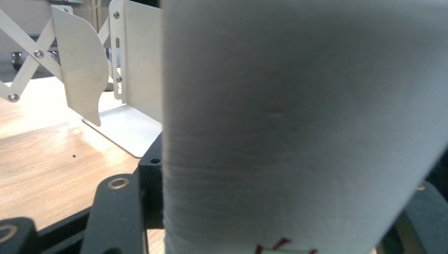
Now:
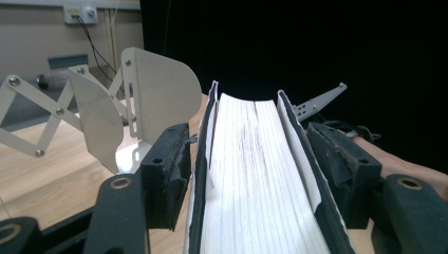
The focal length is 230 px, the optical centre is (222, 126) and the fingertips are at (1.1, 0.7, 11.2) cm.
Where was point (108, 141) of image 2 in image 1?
[91, 97]
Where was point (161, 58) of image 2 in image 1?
[153, 11]
